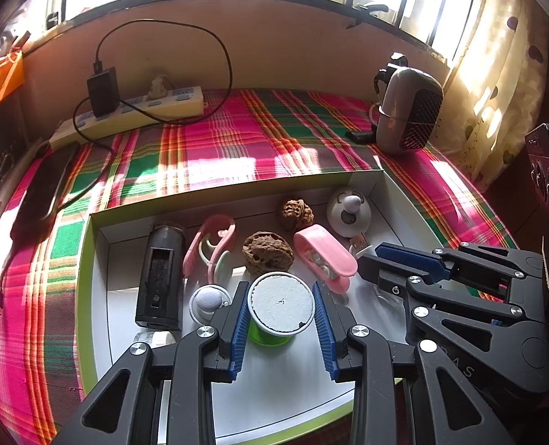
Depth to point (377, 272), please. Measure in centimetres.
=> 13.5 centimeters
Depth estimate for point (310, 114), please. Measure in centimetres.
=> 34.0 centimeters
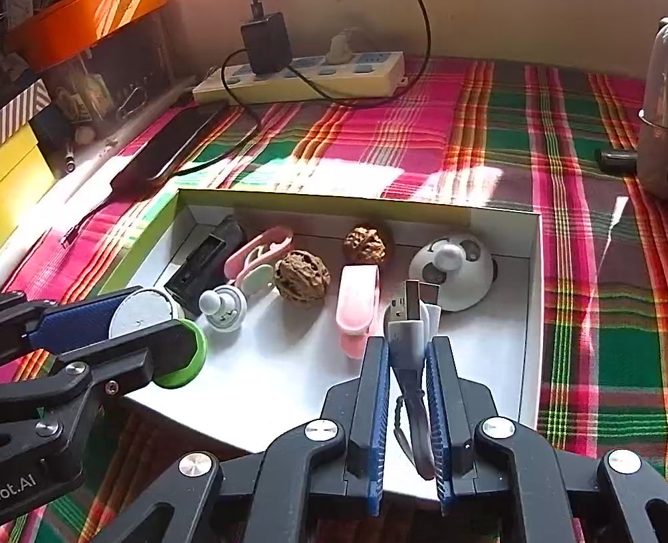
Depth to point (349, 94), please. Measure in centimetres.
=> 39.4 centimeters
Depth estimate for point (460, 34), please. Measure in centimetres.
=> 41.6 centimeters
